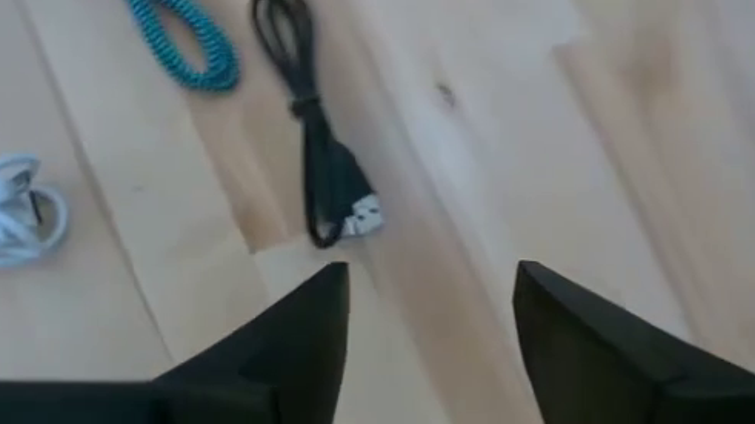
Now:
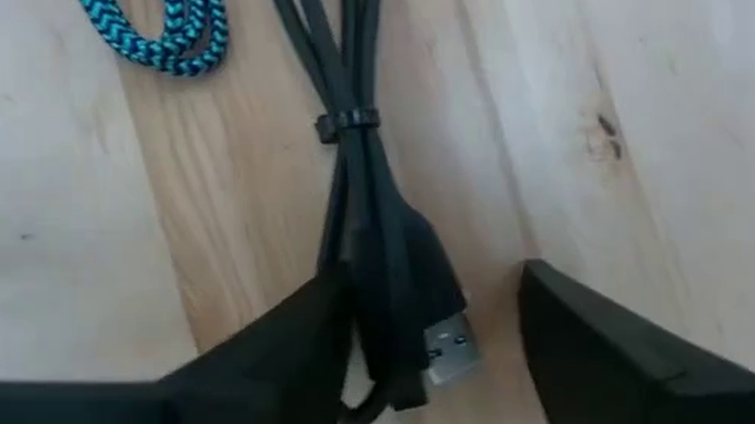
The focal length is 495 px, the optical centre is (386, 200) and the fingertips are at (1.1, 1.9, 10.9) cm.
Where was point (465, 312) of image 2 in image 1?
[376, 196]
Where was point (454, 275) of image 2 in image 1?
[366, 177]
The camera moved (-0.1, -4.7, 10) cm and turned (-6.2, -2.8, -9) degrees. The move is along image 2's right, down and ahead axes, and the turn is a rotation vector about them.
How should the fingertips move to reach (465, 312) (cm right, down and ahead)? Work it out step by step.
In image 1: (376, 196)
Lens distortion: small
Without the rotation = (376, 196) rotated by (6.2, 2.8, 9) degrees = (405, 143)
Parallax in y = 143 − 312 = -169 px
Pixels from centre = 143 − 200 = -57 px
Depth = (focal length × move down − pixels from centre × move ahead) / parallax = (495 × (-4.7) − (-57) × 10) / (-169) = (-2326.5 − (-570)) / (-169) = -1756.5 / (-169) = 10.4 cm
Right of the camera = (x − centre x) × depth / focal length = (465 − 386) × 10.4 / 495 = 1.7 cm
Down from the camera = (y − centre y) × depth / focal length = (312 − 200) × 10.4 / 495 = 2.4 cm
Offset = (right, down, depth) − fingertips = (1.7, 2.4, 10.4) − (1.1, 1.9, 10.9) = (0.6, 0.5, -0.5) cm
Between the fingers? yes
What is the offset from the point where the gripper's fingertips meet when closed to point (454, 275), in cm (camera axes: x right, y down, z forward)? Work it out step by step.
In image 1: (366, 177)
Lens distortion: small
Without the rotation = (366, 177) rotated by (6.2, 2.8, 9) degrees = (398, 122)
Parallax in y = 122 − 275 = -153 px
Pixels from centre = 122 − 200 = -78 px
Depth = (focal length × move down − pixels from centre × move ahead) / parallax = (495 × (-4.7) − (-78) × 10) / (-153) = (-2326.5 − (-780)) / (-153) = -1546.5 / (-153) = 10.1 cm
Right of the camera = (x − centre x) × depth / focal length = (454 − 386) × 10.1 / 495 = 1.4 cm
Down from the camera = (y − centre y) × depth / focal length = (275 − 200) × 10.1 / 495 = 1.5 cm
Offset = (right, down, depth) − fingertips = (1.4, 1.5, 10.1) − (1.1, 1.9, 10.9) = (0.3, -0.4, -0.8) cm
Between the fingers? yes
